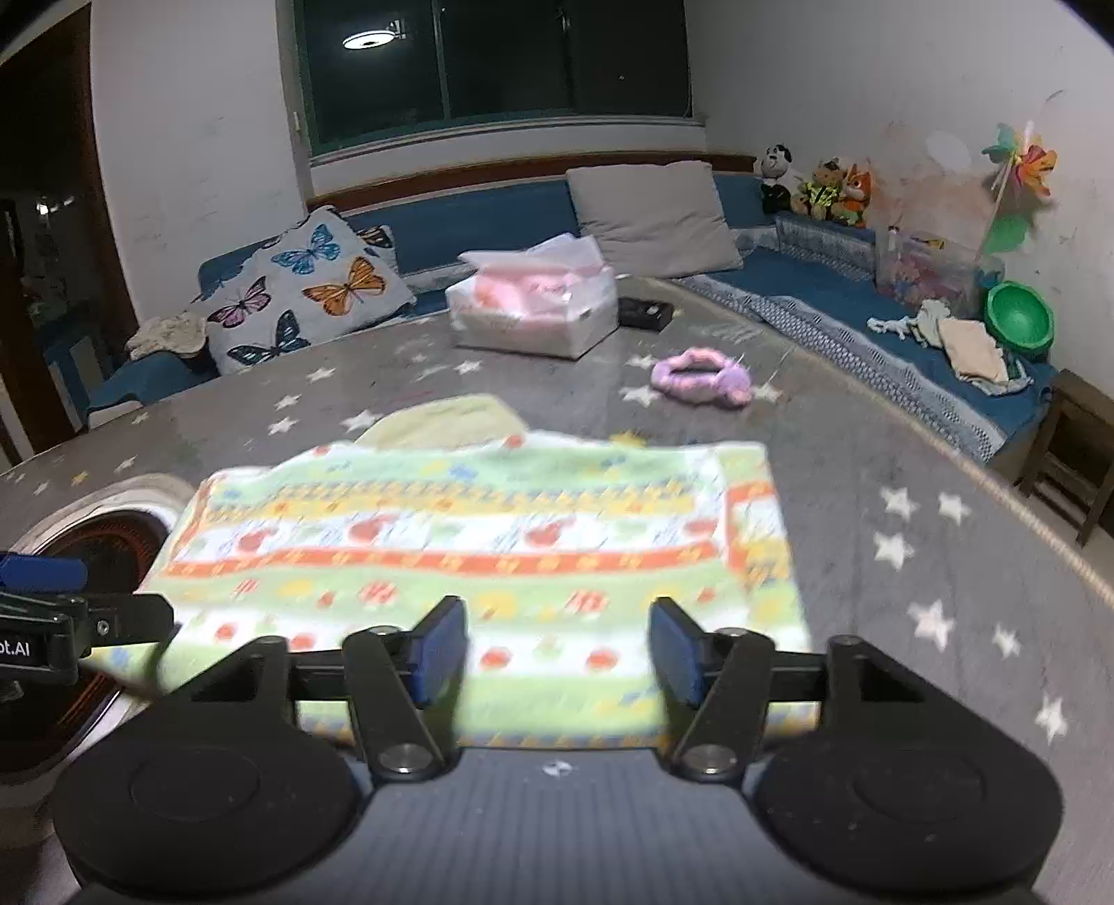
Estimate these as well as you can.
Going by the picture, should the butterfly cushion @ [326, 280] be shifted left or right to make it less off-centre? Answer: Right.
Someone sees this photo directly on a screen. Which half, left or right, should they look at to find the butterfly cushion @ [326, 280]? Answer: Left.
